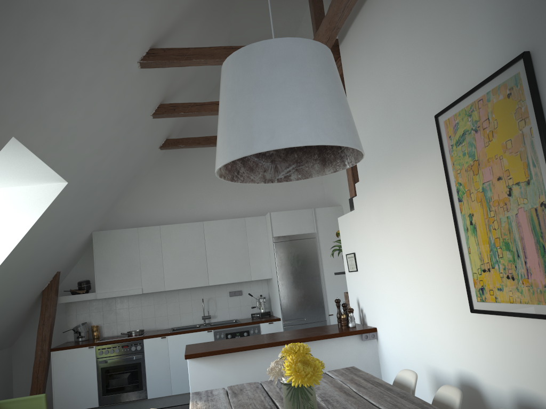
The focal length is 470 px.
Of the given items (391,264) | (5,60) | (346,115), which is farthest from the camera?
(391,264)

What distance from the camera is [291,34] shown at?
6.60m

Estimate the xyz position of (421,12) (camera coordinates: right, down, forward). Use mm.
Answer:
(936, -1211, 2980)

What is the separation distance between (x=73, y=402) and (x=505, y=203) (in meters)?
5.55

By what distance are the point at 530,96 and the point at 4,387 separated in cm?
673

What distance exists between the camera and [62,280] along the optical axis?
6.65m

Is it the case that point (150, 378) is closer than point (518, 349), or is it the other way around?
point (518, 349)

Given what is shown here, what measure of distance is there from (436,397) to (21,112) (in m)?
3.03

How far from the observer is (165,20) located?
13.8ft

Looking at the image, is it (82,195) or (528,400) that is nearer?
(528,400)

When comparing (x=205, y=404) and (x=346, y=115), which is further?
(x=205, y=404)

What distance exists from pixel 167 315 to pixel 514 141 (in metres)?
5.68

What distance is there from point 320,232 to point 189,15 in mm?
3381

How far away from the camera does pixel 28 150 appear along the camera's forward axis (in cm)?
348

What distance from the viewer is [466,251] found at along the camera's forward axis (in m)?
2.68

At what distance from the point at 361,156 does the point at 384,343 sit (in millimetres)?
2379

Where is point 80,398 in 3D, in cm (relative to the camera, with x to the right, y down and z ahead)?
(-236, 238, 581)

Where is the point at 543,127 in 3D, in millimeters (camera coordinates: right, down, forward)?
(1162, -332, 2035)

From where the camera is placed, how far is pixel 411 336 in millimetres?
3517

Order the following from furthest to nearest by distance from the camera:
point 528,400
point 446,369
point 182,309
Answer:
point 182,309
point 446,369
point 528,400

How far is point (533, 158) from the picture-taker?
210 centimetres

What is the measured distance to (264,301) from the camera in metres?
6.93

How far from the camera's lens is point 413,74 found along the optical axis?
315 centimetres
